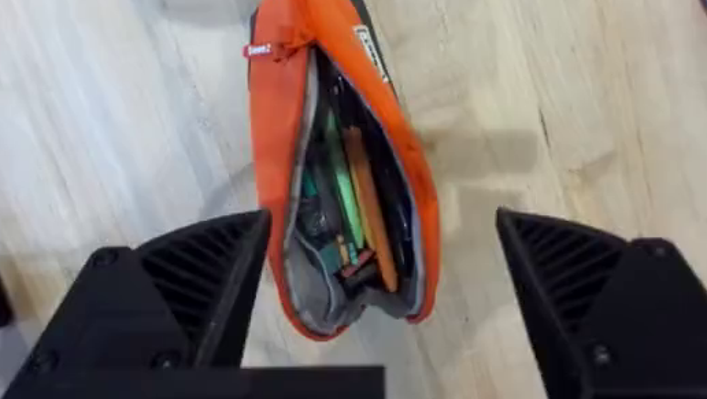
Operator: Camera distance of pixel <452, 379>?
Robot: 387 mm
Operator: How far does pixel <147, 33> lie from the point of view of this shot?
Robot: 347 mm
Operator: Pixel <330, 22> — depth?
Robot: 260 mm
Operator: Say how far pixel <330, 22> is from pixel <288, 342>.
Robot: 237 mm
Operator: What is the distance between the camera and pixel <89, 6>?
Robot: 345 mm
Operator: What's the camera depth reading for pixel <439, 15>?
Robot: 343 mm
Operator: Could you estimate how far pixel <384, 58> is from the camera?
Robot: 348 mm
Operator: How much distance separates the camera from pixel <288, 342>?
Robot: 383 mm
